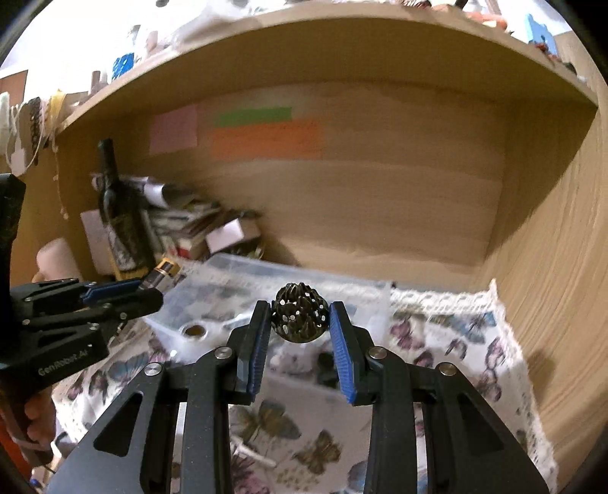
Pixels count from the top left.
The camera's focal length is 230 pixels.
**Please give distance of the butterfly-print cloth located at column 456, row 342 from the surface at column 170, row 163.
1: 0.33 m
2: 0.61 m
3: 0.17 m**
2

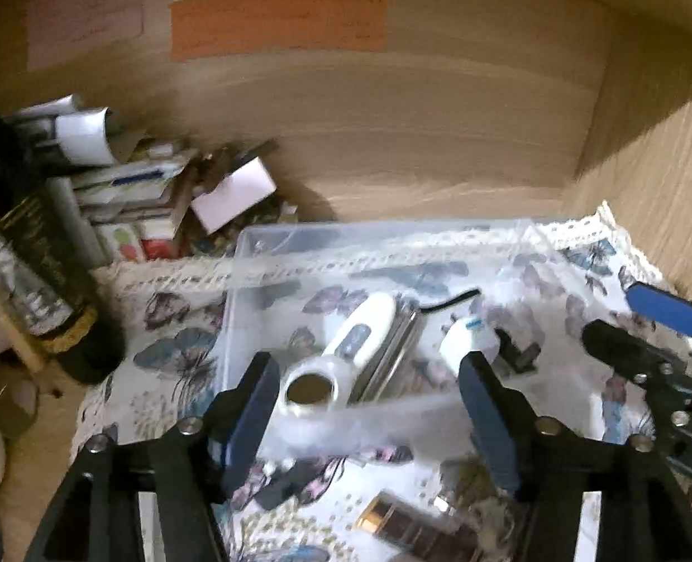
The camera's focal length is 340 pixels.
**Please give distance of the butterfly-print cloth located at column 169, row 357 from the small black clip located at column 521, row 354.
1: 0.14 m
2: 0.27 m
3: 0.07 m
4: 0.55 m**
2

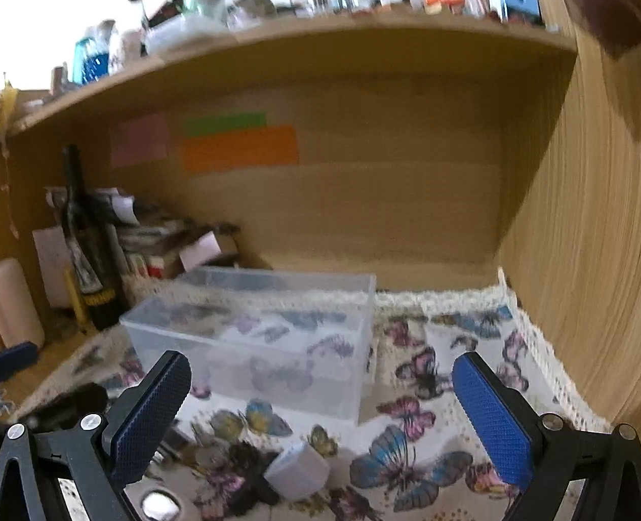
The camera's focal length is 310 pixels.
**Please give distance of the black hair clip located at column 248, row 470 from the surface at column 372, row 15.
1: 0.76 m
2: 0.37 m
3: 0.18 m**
2

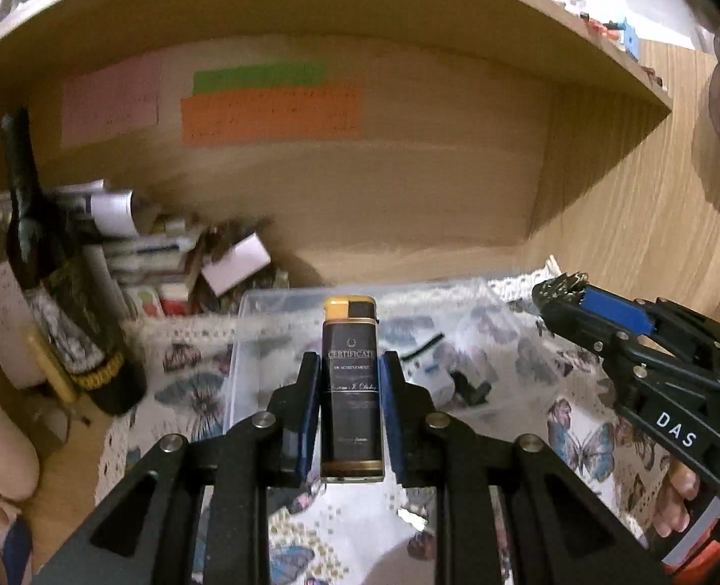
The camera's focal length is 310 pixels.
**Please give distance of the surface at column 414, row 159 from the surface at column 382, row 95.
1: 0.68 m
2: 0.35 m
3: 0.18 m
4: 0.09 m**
4

